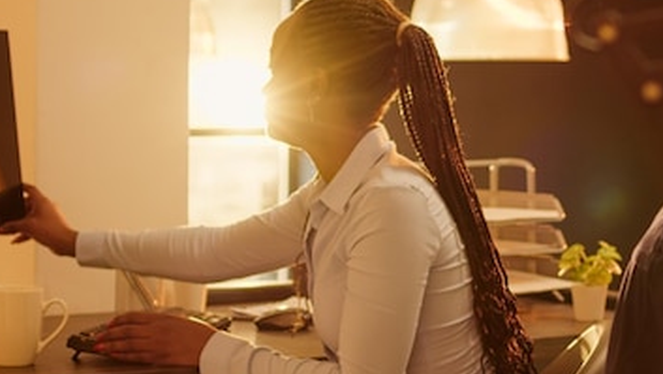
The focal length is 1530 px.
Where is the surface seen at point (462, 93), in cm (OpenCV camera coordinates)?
(51, -36, 593)

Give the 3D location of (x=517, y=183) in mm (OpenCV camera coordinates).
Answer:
(738, -15, 6074)

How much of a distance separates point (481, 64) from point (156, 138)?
3.04 meters

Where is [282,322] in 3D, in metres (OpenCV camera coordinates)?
(-0.08, 0.23, 2.62)

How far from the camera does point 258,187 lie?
18.5 feet

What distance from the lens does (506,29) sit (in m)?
3.21

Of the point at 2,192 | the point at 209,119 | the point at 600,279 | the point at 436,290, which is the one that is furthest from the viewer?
the point at 209,119

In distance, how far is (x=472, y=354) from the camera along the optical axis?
2.09 m

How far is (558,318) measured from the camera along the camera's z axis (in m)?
3.11

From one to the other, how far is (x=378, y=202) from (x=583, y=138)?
441cm

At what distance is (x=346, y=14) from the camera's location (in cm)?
210

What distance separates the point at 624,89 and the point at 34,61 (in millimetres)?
2468

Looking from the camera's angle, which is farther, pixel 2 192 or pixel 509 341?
pixel 2 192

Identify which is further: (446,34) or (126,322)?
(446,34)

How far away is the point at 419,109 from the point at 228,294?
1199 mm

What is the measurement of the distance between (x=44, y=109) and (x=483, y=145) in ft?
10.7

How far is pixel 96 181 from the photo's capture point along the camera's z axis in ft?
9.83

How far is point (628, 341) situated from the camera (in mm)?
1320

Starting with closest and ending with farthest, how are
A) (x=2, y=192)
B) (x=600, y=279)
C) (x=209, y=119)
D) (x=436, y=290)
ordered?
(x=436, y=290)
(x=2, y=192)
(x=600, y=279)
(x=209, y=119)

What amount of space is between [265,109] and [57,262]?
89 cm

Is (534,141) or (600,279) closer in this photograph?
(600,279)

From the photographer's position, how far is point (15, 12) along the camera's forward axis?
294 cm

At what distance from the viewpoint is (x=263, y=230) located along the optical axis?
101 inches
